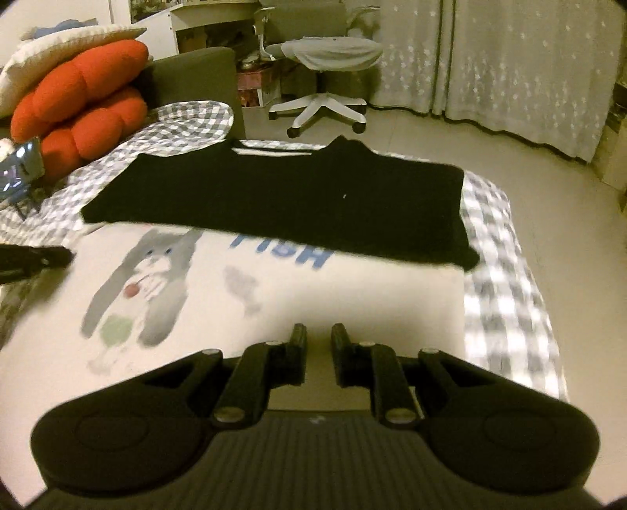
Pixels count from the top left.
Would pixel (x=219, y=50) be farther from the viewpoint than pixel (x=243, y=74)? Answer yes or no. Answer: no
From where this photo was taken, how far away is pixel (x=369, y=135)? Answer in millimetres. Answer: 1284mm
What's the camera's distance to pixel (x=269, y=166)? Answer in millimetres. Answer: 285mm
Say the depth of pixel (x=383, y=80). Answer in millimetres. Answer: 1413mm
